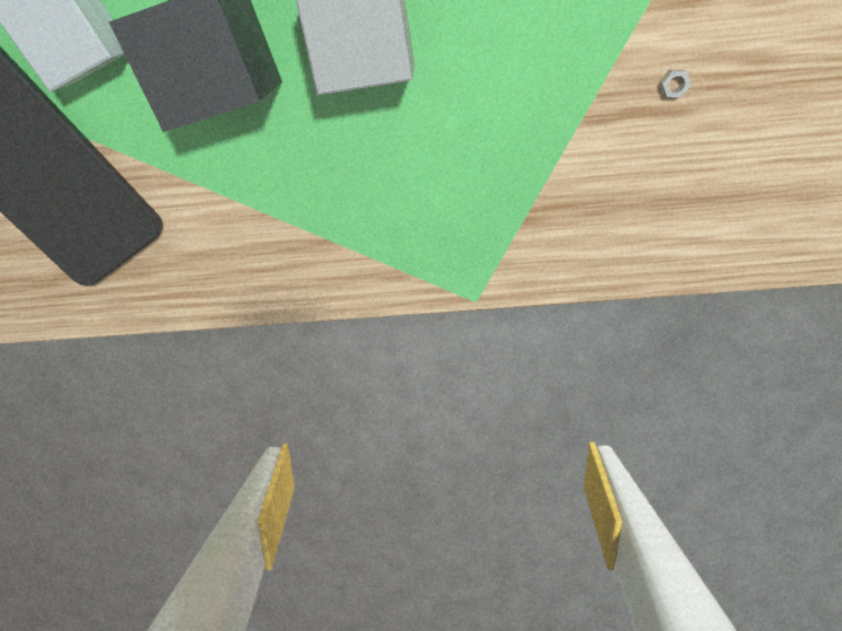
| the cube at x=198, y=58 left-right relation to gripper | Left |
| the phone at x=65, y=186 left-right relation to gripper | Left |
| the block at x=357, y=42 left-right relation to gripper | Left |
| the nut at x=679, y=88 left-right relation to gripper | Right |
| the block at x=61, y=37 left-right relation to gripper | Left |
| the spot at pixel x=553, y=270 left-right relation to gripper | Right |
